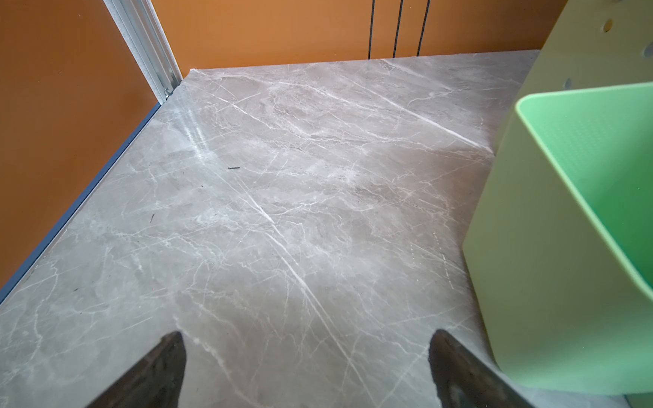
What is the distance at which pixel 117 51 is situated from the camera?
1.111 ft

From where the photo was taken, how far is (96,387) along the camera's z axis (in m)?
0.140

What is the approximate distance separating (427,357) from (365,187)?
127 millimetres

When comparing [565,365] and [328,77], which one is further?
[328,77]

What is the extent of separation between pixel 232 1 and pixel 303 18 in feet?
0.341

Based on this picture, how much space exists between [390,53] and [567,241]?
0.387m

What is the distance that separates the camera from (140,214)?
0.219 metres

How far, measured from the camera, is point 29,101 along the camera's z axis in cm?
23.6

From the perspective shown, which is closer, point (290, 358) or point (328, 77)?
point (290, 358)

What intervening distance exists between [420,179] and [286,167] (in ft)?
0.412

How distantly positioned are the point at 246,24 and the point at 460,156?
0.351m

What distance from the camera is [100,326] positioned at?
16.1 cm

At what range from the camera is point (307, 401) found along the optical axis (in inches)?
5.35

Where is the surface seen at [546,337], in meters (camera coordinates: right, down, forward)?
(0.087, 0.050, 0.108)

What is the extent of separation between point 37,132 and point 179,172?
155 millimetres

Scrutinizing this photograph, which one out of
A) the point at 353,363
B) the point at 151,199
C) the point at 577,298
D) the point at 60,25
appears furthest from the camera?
the point at 60,25

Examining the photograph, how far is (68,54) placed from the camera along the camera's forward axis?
27.5cm

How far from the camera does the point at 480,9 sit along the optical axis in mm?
360

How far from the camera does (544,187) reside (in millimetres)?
100

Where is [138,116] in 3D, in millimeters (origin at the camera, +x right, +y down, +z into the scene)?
(-299, -131, 381)

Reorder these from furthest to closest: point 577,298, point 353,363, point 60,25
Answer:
point 60,25 > point 353,363 > point 577,298

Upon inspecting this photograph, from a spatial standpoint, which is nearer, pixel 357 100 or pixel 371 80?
pixel 357 100

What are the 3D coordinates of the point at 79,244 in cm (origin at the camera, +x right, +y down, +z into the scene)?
(-21.1, 3.2, 20.2)
